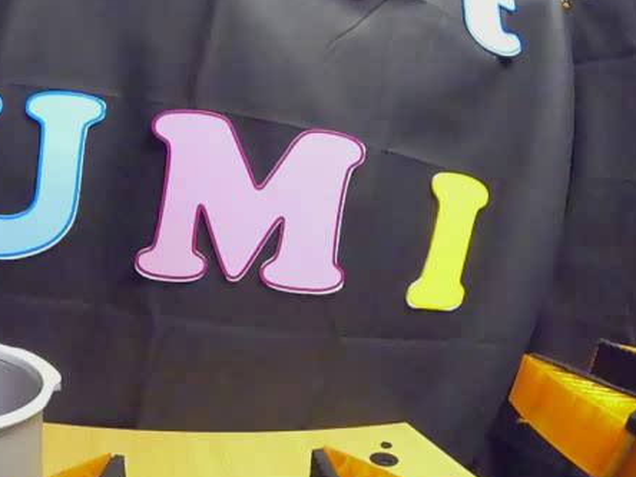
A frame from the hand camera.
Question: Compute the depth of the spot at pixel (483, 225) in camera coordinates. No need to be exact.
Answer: That's 89cm.

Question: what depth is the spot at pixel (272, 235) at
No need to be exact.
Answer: I'd estimate 72cm.

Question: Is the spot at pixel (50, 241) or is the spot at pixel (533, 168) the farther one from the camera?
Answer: The spot at pixel (533, 168) lies farther out.

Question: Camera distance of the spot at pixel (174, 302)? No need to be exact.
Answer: It's 66cm away.

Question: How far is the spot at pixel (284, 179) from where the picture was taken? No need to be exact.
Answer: 72cm, roughly.

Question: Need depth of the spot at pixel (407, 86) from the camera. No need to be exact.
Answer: Maybe 80cm.

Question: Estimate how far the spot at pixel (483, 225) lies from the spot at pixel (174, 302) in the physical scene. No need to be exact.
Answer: It's about 62cm.

